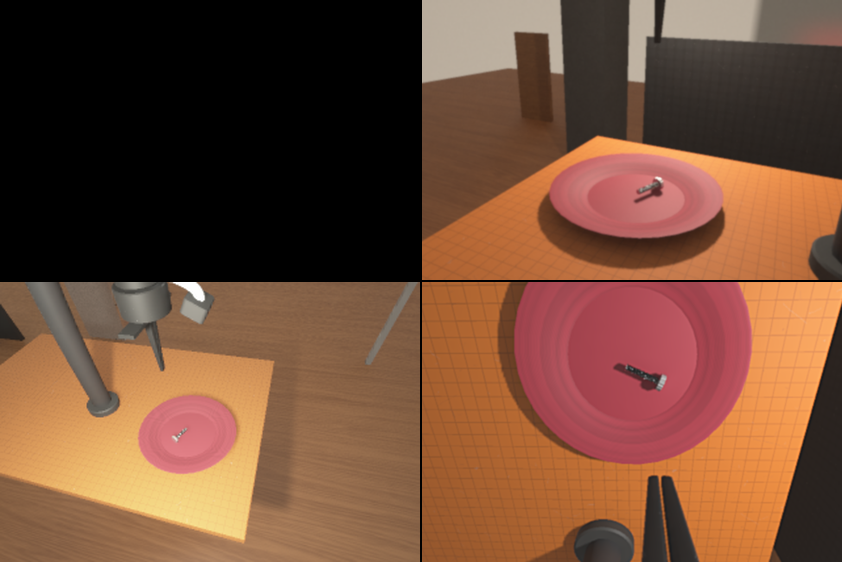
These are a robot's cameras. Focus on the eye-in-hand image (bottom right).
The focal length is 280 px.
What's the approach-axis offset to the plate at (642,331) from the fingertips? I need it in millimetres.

216 millimetres

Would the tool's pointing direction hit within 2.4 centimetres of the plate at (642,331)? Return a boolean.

False

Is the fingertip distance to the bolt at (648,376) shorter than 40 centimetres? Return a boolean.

True

